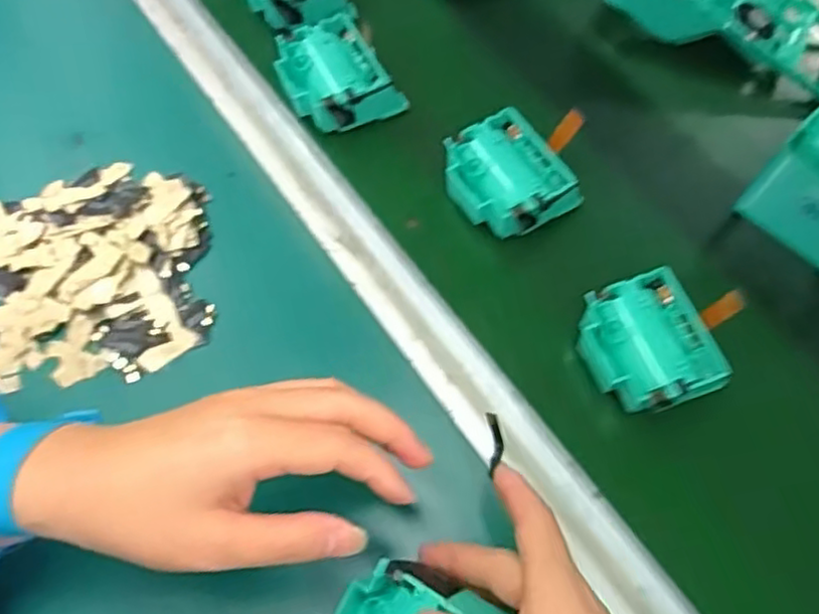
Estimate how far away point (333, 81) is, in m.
0.480
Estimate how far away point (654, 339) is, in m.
0.390
